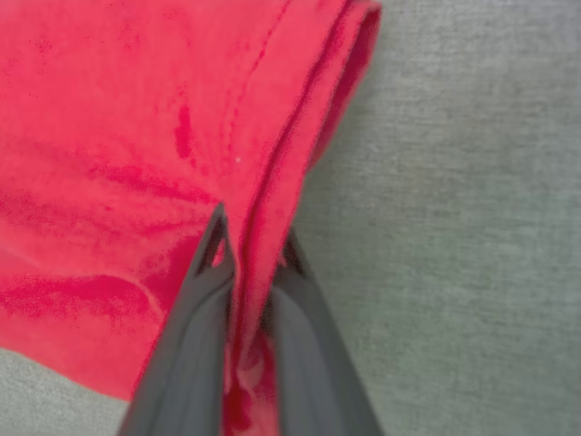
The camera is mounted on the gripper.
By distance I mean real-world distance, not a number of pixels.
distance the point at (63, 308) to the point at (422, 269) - 0.128 m
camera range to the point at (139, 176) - 0.140 m
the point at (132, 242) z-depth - 0.140 m
